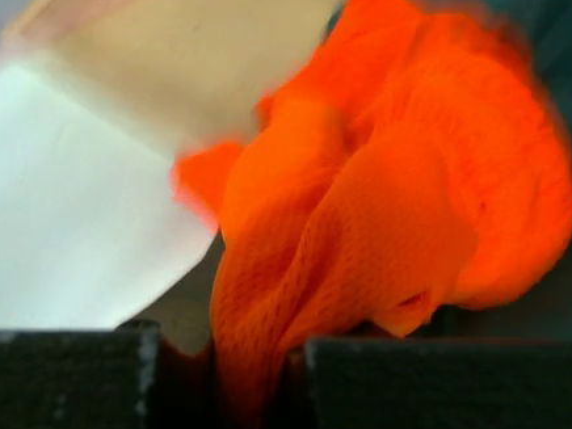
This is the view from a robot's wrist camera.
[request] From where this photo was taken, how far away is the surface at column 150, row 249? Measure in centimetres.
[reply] 44.5
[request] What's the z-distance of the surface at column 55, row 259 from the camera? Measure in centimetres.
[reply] 44.0
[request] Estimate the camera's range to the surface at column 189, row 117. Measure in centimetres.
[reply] 46.7
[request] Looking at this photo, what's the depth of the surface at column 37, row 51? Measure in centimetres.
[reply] 49.3
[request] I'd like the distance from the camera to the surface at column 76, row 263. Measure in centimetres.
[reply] 43.8
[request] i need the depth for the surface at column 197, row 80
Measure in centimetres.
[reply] 48.0
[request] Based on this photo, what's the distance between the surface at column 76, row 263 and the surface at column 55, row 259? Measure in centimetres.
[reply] 2.1
